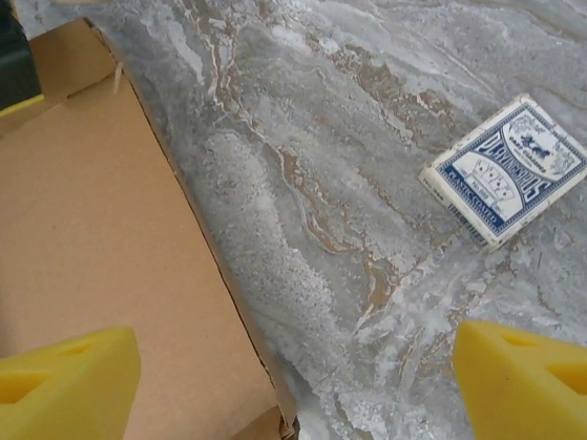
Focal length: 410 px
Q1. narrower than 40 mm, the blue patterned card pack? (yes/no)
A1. no

